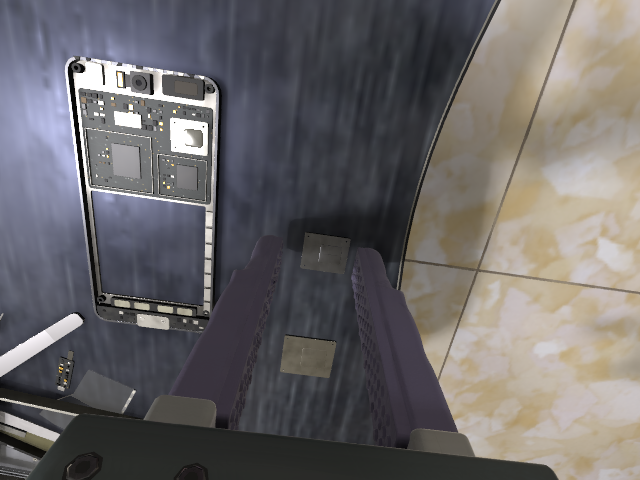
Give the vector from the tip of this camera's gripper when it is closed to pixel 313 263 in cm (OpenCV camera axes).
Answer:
(-0.3, 0.4, 1.9)

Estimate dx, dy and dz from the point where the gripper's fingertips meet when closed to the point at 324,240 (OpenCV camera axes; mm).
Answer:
(3, -8, 14)

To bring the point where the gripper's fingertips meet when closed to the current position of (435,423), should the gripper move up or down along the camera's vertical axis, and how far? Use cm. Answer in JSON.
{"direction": "down", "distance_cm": 3.2}

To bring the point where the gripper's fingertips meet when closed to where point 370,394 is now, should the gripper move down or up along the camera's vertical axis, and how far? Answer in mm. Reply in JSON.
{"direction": "down", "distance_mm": 35}

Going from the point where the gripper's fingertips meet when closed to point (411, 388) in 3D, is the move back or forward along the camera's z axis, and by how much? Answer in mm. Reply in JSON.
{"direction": "back", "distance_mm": 83}

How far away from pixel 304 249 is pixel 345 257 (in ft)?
0.073

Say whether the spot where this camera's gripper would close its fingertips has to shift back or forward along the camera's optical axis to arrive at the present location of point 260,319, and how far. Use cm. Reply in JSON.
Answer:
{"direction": "back", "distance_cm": 6.2}

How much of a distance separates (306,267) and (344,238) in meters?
0.026

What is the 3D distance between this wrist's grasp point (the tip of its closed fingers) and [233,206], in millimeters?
51

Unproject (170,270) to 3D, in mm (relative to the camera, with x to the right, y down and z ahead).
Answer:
(-82, 17, 192)

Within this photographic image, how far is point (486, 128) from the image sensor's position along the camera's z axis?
42.7 cm

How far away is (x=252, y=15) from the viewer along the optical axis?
0.477ft

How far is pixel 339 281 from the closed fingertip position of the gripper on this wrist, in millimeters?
31

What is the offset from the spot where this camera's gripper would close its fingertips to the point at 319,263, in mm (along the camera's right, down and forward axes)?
(1, 4, 19)

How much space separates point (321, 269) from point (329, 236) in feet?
0.065

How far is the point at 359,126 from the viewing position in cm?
16.1

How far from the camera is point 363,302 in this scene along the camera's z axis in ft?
0.419

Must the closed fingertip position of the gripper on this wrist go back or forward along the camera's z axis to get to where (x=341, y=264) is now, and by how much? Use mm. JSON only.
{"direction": "forward", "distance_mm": 19}

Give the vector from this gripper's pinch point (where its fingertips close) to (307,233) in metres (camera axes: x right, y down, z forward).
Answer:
(-0.006, -0.012, 0.013)

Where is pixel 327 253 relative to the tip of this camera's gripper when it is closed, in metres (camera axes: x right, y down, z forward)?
(0.005, -0.001, 0.017)
